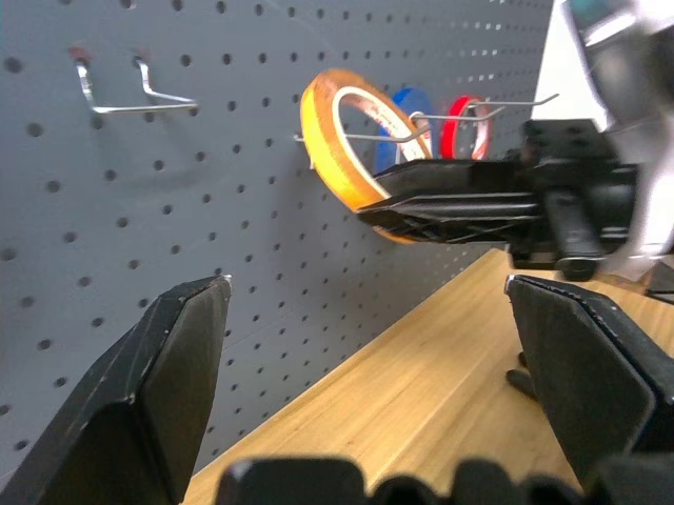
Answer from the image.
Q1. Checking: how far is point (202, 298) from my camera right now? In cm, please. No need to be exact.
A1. 9 cm.

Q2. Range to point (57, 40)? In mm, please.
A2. 175 mm.

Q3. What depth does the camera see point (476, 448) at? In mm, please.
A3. 332 mm.

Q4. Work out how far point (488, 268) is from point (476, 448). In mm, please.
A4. 299 mm.

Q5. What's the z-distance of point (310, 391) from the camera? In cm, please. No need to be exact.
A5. 39 cm.

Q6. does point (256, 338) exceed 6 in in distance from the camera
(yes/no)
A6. Yes.

